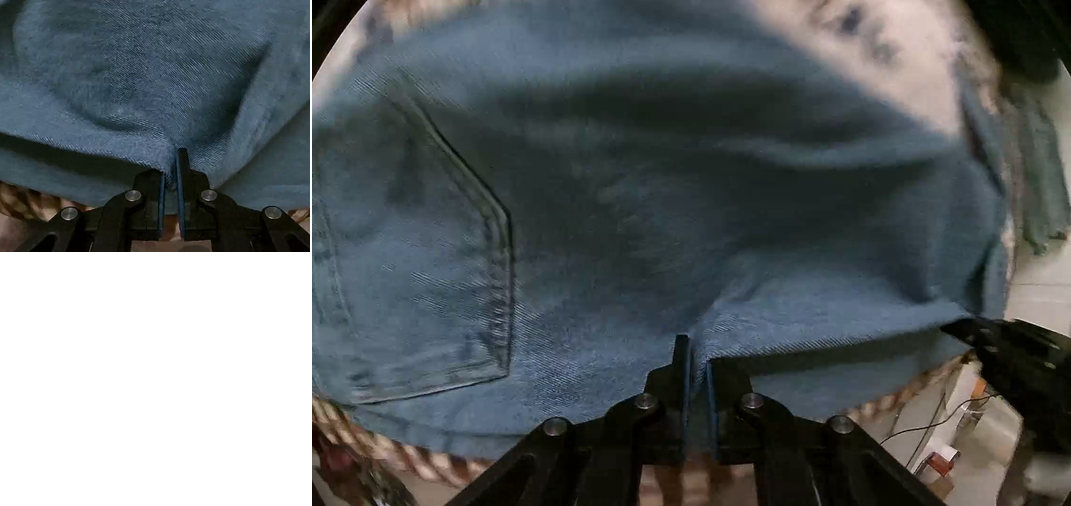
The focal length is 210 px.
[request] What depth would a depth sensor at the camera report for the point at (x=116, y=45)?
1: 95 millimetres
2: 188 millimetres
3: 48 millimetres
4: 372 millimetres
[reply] 1
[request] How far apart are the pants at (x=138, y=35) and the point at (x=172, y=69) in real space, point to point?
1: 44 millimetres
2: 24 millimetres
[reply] 2
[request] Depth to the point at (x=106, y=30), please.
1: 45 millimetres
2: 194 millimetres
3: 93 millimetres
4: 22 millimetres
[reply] 3
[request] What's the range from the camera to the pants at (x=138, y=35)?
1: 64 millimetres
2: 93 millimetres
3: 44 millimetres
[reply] 2
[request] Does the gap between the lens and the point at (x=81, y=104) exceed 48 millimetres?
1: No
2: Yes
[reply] 2
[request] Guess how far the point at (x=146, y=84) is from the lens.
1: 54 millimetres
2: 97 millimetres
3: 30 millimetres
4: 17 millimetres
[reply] 2
